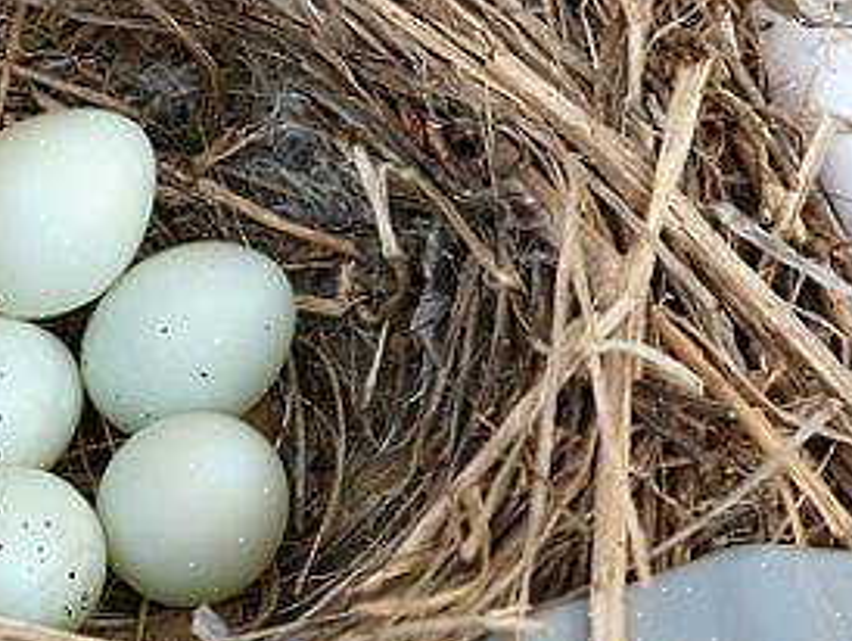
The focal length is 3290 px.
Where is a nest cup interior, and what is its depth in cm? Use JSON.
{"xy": [222, 178], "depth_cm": 31.6}
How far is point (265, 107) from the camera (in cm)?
30.6
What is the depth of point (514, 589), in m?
0.264
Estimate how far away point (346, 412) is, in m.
0.305
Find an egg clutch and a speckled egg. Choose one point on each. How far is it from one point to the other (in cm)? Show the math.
Egg clutch: pixel (125, 365), depth ≈ 30.4 cm
Speckled egg: pixel (188, 334), depth ≈ 30.0 cm
Difference in the image plane ≈ 0.6 cm
Depth difference = 30.4 - 30.0 = 0.4 cm
Straight-line distance = sqrt(difference in the image plane^2 + depth difference^2) = sqrt(0.6^2 + 0.4^2) = 0.7 cm
